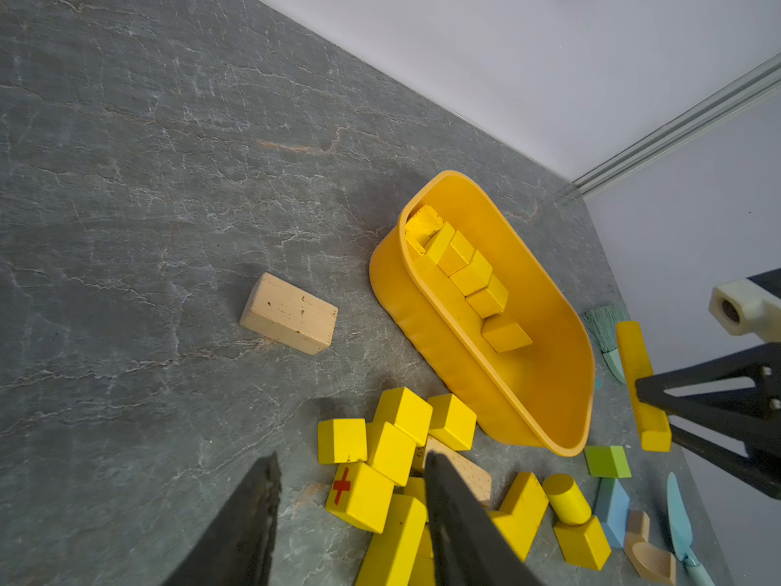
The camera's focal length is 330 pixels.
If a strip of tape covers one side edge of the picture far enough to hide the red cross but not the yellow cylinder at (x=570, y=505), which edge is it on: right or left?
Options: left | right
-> left
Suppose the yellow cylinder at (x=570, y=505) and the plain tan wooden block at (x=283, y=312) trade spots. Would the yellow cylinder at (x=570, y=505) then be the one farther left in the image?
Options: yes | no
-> yes
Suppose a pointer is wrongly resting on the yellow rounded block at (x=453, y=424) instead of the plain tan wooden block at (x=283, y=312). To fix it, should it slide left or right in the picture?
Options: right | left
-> left
